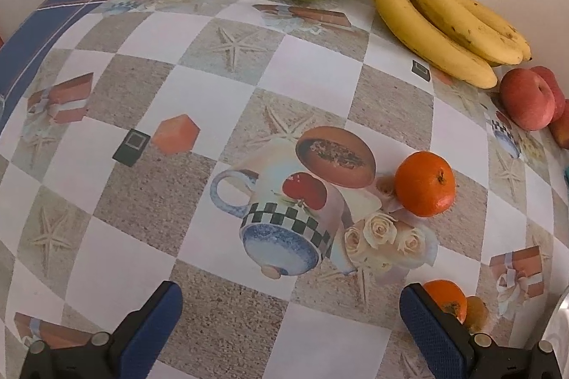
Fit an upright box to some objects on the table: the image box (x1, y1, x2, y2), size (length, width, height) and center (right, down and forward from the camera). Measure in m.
1. orange fruit: [395, 151, 456, 217], [0.037, 0.032, 0.032], [0.082, -0.001, 0.144] m

